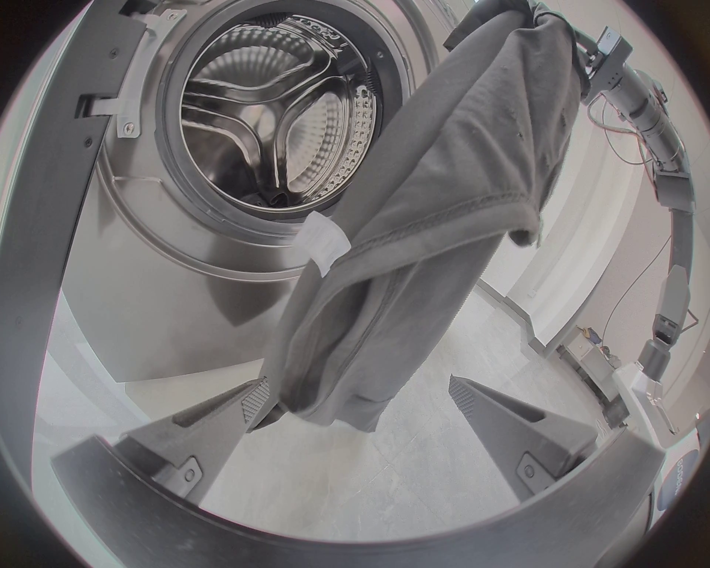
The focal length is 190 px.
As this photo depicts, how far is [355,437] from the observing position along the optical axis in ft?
1.103

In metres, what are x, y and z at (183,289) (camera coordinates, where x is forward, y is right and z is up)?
(0.197, -0.221, -0.008)

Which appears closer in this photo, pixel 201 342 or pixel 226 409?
pixel 226 409

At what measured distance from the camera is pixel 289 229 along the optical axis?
0.835ft

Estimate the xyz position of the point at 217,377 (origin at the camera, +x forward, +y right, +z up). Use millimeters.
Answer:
(314, -276, -190)

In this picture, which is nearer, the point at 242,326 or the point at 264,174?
the point at 242,326

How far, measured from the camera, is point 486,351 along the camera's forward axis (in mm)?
869

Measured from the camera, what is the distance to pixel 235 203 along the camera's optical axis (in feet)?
0.767

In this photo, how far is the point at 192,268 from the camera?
192mm

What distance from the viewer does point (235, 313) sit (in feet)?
0.901

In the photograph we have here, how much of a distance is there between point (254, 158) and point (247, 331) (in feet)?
1.273

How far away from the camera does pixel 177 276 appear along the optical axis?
0.183 metres

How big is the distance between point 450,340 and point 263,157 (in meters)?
0.970

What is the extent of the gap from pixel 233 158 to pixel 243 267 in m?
0.310

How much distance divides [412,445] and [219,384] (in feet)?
1.449

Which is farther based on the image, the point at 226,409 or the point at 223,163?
the point at 223,163

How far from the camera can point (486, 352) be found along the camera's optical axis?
85.7cm

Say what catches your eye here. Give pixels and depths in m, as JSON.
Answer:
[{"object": "steel drum", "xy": [274, 118], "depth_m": 0.332}]
